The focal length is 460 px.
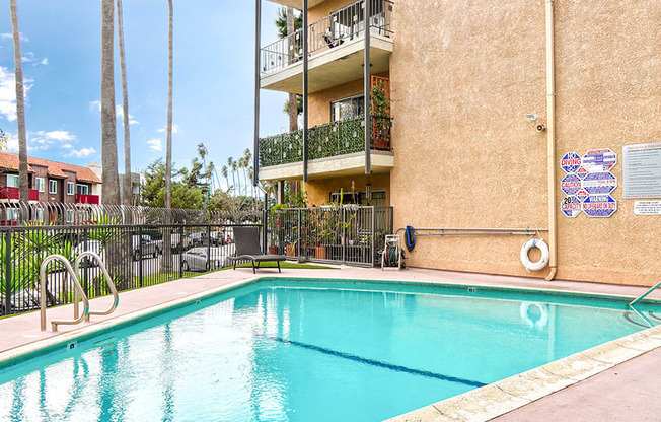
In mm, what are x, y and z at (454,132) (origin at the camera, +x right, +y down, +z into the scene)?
(3311, -2095, 12359)

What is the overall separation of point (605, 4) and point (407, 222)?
7.01 meters

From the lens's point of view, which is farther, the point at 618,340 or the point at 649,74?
the point at 649,74

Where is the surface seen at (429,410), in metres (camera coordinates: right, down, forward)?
(0.73, 1.46, 3.40)

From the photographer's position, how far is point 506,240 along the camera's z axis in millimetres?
11234

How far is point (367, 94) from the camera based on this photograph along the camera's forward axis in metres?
13.2

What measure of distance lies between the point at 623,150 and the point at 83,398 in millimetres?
10064

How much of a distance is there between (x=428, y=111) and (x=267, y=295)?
6.93 metres

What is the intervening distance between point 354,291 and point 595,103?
21.2ft

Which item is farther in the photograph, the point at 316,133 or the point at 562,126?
the point at 316,133

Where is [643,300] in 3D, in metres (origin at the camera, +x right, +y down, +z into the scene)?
(5.28, 1.51, 7.82)

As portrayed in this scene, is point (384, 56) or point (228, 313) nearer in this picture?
point (228, 313)

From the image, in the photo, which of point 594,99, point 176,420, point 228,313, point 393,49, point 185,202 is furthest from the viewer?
point 185,202

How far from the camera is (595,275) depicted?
9789mm

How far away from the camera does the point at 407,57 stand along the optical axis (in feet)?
45.0

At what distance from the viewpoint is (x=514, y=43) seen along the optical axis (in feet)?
36.5

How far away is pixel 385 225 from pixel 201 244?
215 inches

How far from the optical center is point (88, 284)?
8883 millimetres

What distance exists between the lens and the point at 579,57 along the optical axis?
9969mm

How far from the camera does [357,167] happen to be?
1378 cm

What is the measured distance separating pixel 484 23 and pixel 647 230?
6.26 meters

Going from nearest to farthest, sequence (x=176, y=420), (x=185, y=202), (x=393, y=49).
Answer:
(x=176, y=420) → (x=393, y=49) → (x=185, y=202)

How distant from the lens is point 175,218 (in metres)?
11.8
